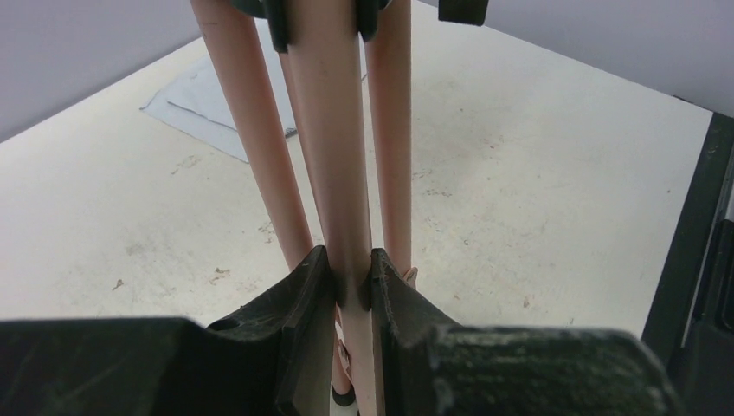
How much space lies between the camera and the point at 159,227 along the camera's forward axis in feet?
1.290

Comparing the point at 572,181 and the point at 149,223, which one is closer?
the point at 149,223

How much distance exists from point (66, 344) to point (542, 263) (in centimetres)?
40.7

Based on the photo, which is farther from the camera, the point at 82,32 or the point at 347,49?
the point at 82,32

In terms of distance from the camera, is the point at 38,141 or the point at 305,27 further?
the point at 38,141

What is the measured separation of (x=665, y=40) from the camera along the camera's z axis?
550 millimetres

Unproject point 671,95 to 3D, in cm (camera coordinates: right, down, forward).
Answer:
(44.8, -17.1, 54.1)

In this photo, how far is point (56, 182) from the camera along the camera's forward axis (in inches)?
16.69

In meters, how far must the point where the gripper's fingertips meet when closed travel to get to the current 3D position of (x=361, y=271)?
0.025

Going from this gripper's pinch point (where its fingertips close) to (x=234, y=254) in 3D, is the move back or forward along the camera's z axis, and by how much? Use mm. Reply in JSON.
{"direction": "forward", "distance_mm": 228}

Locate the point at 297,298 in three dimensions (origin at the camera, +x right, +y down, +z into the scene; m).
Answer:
(-0.017, 0.021, 0.092)

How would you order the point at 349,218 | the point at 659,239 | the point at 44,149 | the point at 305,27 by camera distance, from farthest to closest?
1. the point at 44,149
2. the point at 659,239
3. the point at 349,218
4. the point at 305,27

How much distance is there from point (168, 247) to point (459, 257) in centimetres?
29.7

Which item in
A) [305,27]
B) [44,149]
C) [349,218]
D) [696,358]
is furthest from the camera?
[44,149]

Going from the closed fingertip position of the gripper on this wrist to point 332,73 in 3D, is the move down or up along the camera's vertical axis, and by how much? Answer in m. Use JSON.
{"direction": "up", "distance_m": 0.048}

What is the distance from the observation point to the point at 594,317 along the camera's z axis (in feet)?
1.142

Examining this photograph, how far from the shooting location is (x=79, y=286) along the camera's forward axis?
354 mm

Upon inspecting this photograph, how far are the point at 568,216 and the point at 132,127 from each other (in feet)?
1.773

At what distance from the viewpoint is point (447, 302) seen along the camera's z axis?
354 millimetres

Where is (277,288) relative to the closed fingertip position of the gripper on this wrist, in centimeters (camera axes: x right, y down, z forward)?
(-1.8, 0.3, -5.1)

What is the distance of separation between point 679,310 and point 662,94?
35.0 centimetres

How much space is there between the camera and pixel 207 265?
1.214 ft

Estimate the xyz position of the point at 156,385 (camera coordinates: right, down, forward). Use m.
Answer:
(-0.017, 0.014, 0.030)

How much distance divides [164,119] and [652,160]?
625 mm

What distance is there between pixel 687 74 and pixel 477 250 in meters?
0.478

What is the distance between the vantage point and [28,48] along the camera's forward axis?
43.9 cm

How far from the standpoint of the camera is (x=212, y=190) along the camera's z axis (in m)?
0.423
